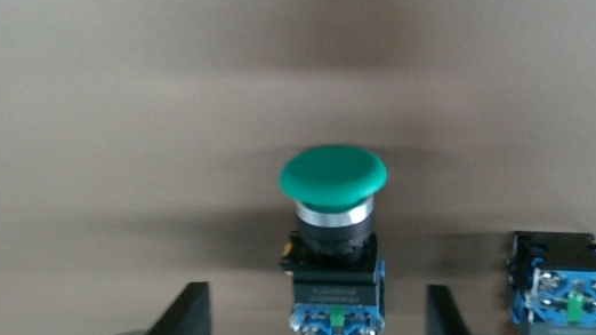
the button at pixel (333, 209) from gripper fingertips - 3.6 cm
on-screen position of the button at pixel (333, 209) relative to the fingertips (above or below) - above
